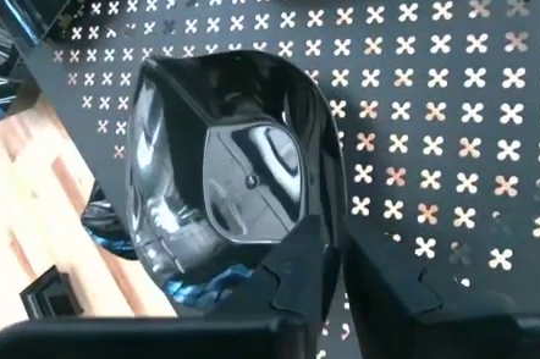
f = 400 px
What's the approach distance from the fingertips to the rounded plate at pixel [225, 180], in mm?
Close to 54 mm.
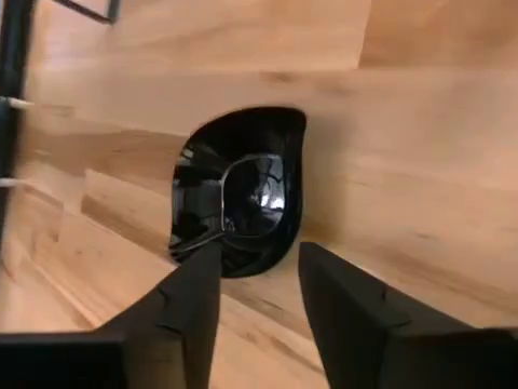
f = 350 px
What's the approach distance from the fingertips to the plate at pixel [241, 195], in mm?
Close to 70 mm.
